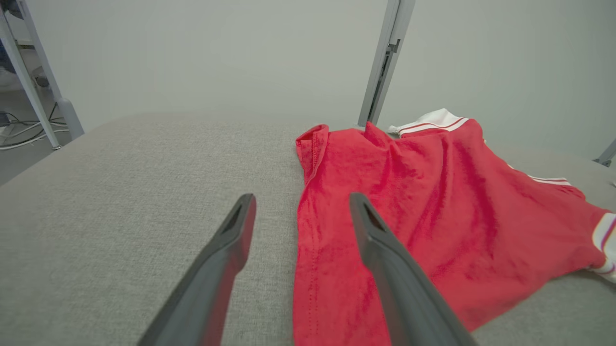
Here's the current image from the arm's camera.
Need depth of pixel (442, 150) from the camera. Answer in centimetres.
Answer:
I'd estimate 28.0 cm.
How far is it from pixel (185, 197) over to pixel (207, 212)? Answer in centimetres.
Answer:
approx 3.3 cm
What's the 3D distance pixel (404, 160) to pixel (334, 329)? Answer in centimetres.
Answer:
About 18.3 cm apart.
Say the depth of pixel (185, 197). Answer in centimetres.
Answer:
Close to 23.7 cm.
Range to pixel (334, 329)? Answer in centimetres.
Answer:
About 15.2 cm.
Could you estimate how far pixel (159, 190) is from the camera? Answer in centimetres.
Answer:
I'd estimate 24.3 cm.
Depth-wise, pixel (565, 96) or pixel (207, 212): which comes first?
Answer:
Pixel (207, 212) is closest.
